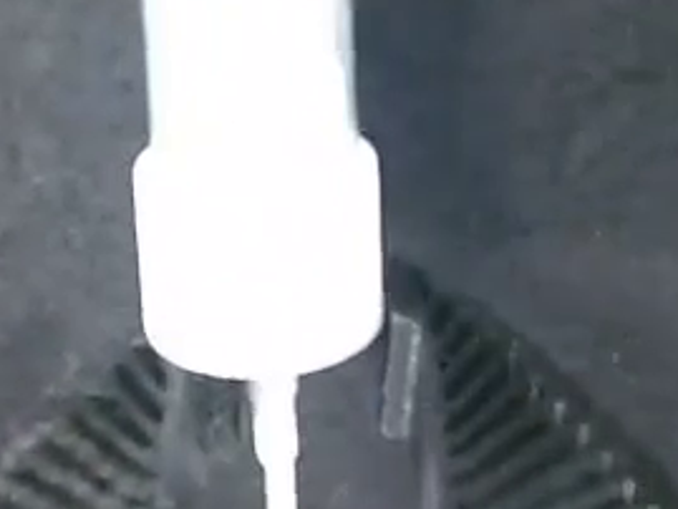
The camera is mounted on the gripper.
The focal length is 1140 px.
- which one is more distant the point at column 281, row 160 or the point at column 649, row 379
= point at column 649, row 379
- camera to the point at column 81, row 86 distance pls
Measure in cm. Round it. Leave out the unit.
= 13
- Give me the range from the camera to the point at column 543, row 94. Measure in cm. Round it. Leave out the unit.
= 12
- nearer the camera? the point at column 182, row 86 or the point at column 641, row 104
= point at column 182, row 86
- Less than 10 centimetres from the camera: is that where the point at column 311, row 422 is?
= No
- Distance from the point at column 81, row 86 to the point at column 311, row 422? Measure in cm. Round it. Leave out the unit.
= 6
